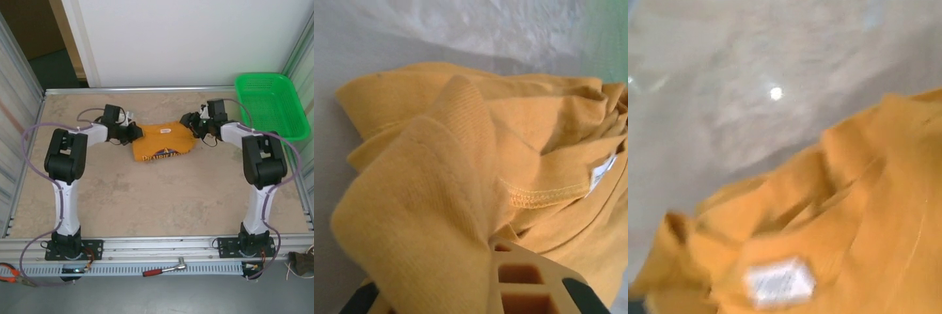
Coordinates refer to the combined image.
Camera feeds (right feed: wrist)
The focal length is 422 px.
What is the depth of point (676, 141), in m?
0.358
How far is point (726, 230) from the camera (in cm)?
22.9
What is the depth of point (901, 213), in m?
0.122
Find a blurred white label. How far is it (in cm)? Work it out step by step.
Pixel: (777, 282)
Edges: (775, 262), (784, 303)
Span in the image = √((784 − 775)² + (303 − 262)²) = 42 px
True span ≈ 1.8 cm
Distance from the camera = focal length × true span ÷ span in the image = 422 × 1.8 ÷ 42 = 18.1 cm
